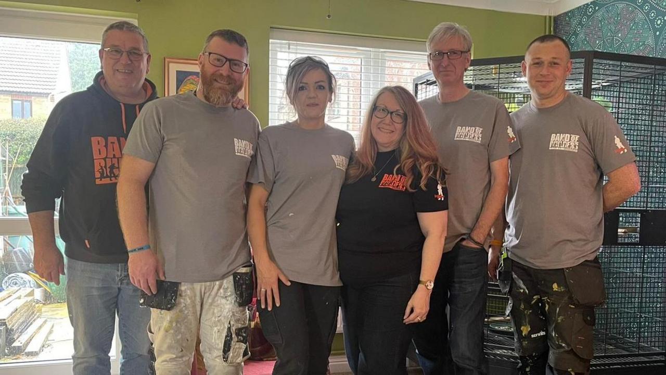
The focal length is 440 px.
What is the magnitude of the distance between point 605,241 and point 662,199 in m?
0.43

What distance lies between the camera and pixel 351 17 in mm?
2906

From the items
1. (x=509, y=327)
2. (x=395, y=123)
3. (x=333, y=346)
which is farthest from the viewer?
(x=333, y=346)

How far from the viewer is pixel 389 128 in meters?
1.60

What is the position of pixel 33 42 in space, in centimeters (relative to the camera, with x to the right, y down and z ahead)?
(-178, -86, 263)

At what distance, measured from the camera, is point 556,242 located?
1.75m

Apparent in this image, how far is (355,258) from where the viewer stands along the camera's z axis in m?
1.57

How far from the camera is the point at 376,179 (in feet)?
5.19

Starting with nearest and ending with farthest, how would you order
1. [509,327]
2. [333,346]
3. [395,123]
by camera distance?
[395,123] → [509,327] → [333,346]

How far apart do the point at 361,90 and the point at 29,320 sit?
8.55ft

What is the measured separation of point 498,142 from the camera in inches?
67.8

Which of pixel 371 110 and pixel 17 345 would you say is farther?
pixel 17 345

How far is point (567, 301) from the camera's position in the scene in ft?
5.67

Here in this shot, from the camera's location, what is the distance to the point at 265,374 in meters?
2.55

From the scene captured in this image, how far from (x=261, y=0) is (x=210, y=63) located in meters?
1.39

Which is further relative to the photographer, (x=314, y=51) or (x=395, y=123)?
(x=314, y=51)

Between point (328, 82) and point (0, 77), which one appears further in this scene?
point (0, 77)

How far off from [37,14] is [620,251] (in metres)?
3.60

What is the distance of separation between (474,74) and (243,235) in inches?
68.4

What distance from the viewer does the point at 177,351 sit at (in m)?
1.50

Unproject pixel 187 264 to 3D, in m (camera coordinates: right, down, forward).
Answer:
(-0.49, 0.26, 1.50)

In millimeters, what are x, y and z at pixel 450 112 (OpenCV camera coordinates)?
(476, -301, 1786)

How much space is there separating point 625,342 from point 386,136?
189cm
